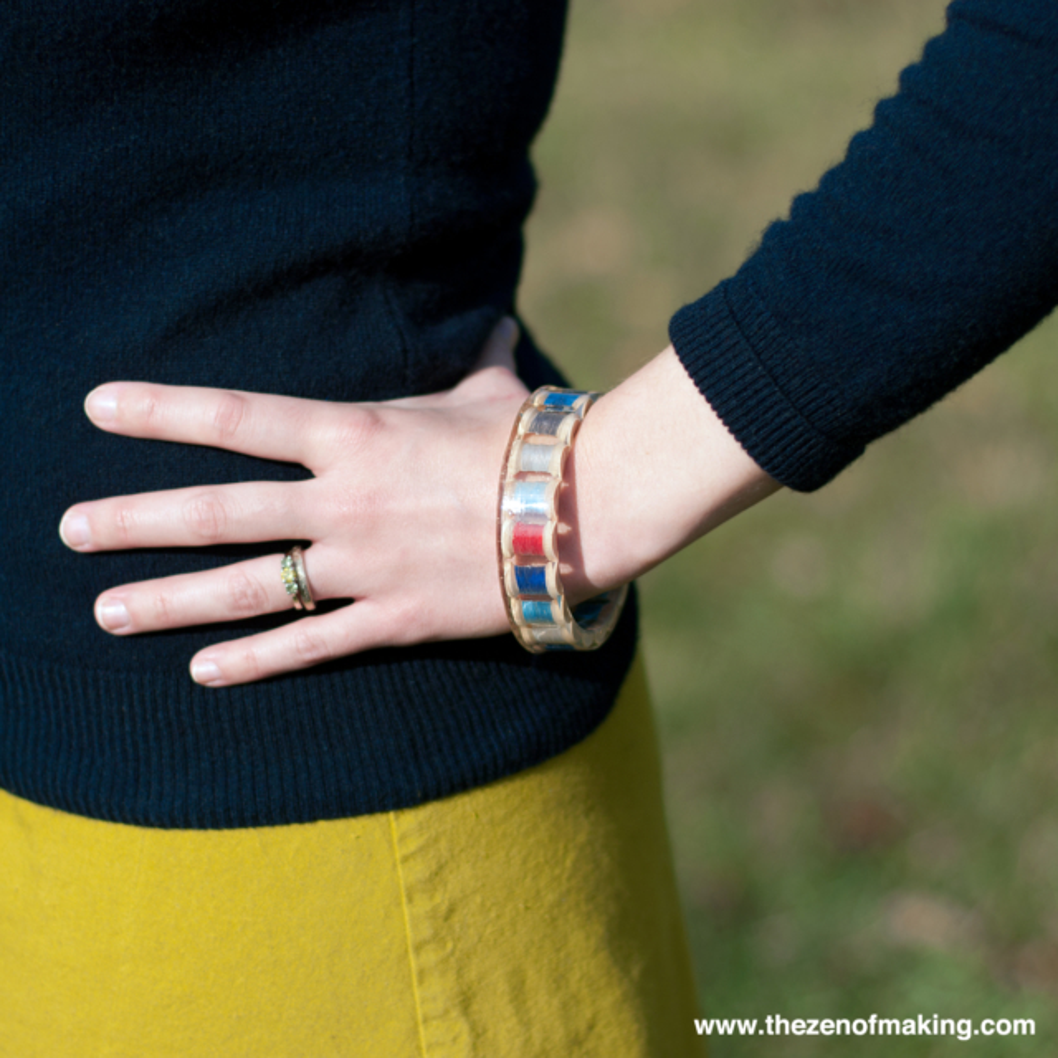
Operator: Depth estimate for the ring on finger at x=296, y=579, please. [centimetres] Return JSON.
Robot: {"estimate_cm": 53.2}
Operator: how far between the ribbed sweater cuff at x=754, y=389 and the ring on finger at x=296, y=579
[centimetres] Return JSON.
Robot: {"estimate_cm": 14.9}
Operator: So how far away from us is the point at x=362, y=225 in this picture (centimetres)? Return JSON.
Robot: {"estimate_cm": 53.1}
